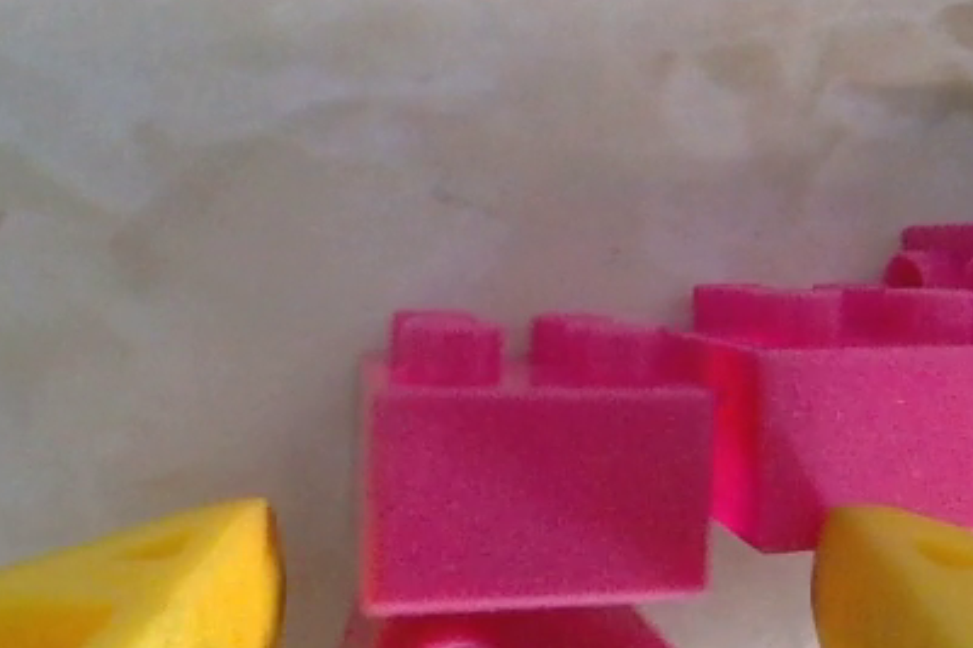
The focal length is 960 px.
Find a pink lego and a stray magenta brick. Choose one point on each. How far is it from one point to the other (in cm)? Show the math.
Pink lego: pixel (544, 481), depth ≈ 8.3 cm
Stray magenta brick: pixel (857, 391), depth ≈ 9.3 cm
Offset across the image ≈ 3.1 cm
Depth offset = 9.3 − 8.3 = 1.0 cm
Straight-line distance = √(offset across the image² + depth offset²) = √(3.1² + 1.0²) = 3.3 cm
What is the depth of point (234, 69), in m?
0.111
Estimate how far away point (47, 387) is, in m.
0.104
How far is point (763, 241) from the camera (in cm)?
12.5
